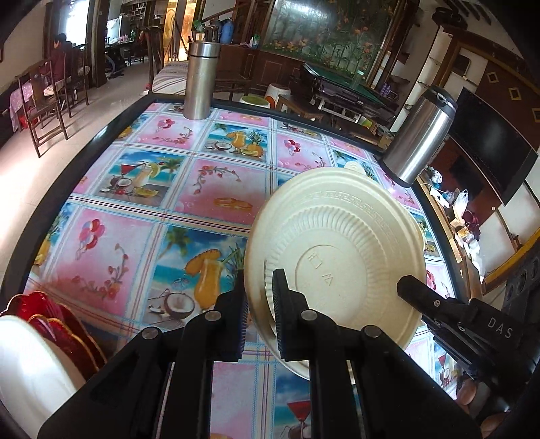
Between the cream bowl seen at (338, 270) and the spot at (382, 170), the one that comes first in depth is the cream bowl seen at (338, 270).
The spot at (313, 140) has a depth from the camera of 47.3 cm.
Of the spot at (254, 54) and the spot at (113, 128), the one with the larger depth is the spot at (254, 54).
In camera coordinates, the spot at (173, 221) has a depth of 25.2 cm.
